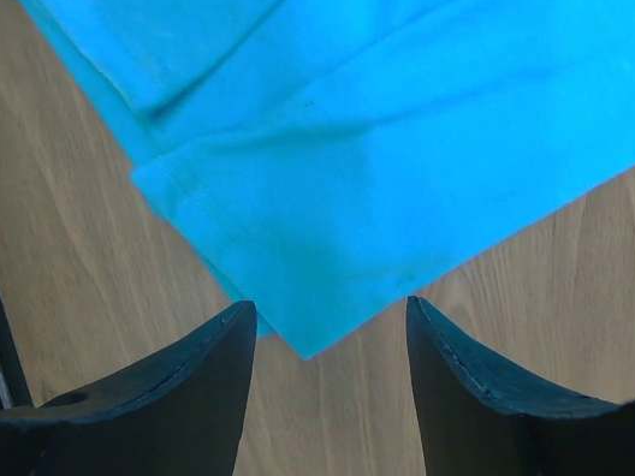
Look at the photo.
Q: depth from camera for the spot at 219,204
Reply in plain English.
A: From where the picture was taken, the spot at 219,204 is about 7.2 inches away.
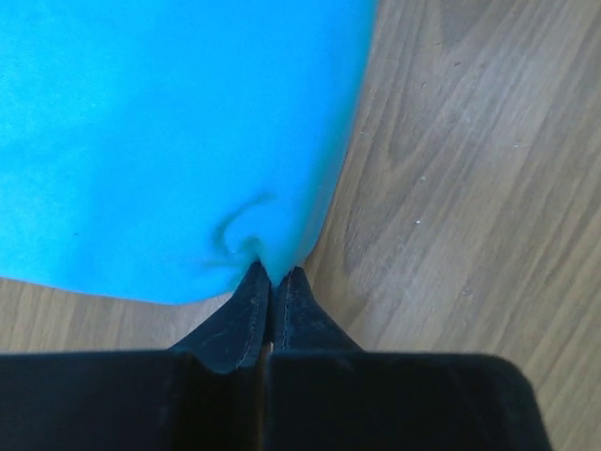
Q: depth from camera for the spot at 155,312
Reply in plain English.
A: From where the picture was taken, the spot at 155,312 is about 6.8 inches away.
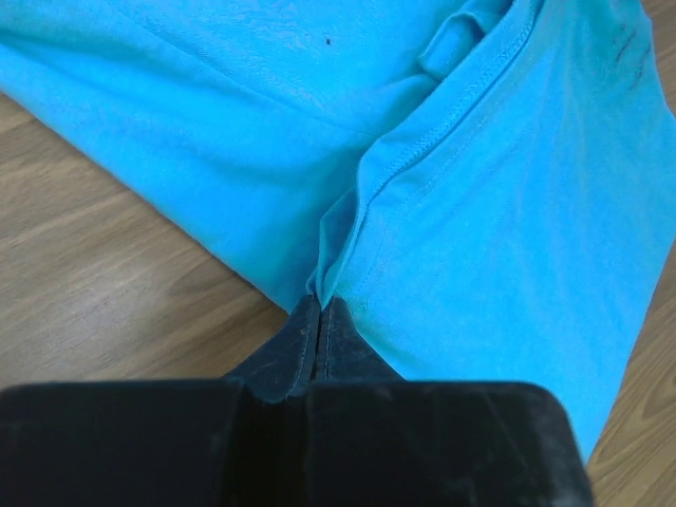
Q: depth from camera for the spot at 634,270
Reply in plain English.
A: From where the picture was taken, the spot at 634,270 is about 9.6 inches away.
